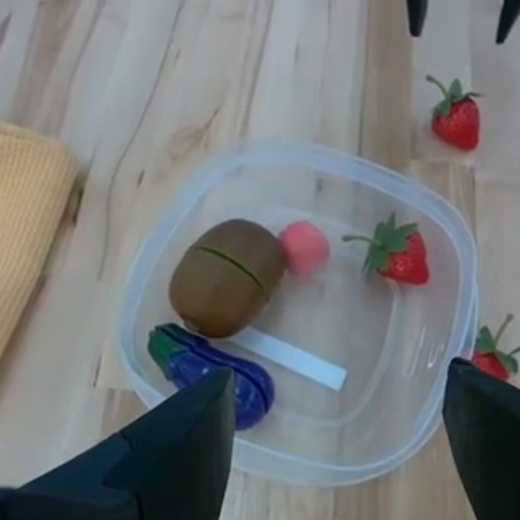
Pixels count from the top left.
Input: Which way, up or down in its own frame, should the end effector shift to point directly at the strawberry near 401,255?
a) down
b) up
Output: a) down
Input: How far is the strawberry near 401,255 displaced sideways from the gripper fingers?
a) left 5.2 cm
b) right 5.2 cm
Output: b) right 5.2 cm
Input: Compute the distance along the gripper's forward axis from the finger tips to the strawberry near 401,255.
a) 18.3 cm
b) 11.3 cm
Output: a) 18.3 cm
